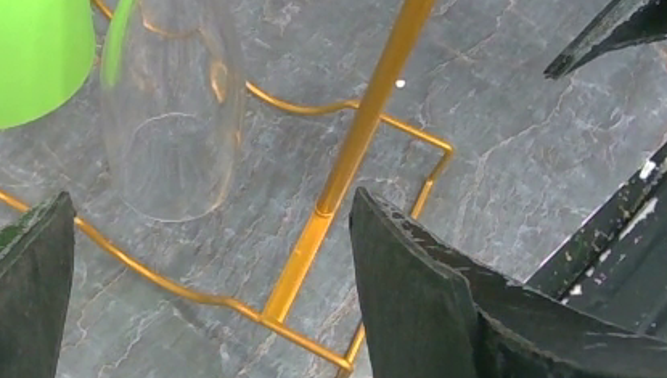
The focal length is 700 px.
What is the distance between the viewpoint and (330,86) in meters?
0.495

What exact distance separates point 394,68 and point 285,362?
20.2cm

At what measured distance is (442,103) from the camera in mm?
506

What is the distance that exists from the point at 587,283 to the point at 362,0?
0.825 feet

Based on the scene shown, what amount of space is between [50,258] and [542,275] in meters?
0.391

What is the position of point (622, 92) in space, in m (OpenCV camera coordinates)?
(0.207, -0.072, 0.540)

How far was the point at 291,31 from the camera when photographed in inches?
20.07

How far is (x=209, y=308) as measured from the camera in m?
0.413

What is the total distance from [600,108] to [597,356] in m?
0.490

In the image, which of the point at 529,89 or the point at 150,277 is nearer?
the point at 150,277

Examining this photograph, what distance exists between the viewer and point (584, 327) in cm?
8.9

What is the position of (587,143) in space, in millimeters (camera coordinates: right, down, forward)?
(173, -33, 514)

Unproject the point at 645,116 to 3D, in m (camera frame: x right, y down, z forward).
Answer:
(0.219, -0.054, 0.534)

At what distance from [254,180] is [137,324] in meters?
0.117

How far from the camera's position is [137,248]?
41.9 cm

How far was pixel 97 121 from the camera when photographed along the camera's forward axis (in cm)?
44.9

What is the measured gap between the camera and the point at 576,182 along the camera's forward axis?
499mm

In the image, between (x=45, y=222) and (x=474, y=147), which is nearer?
(x=45, y=222)

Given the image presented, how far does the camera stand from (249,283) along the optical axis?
0.425 meters

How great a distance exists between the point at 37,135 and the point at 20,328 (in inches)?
14.54

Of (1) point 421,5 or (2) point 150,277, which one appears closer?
(1) point 421,5

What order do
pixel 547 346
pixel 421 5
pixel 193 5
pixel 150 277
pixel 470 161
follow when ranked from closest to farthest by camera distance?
pixel 547 346 → pixel 193 5 → pixel 421 5 → pixel 150 277 → pixel 470 161

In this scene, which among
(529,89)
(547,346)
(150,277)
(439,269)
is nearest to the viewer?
(547,346)
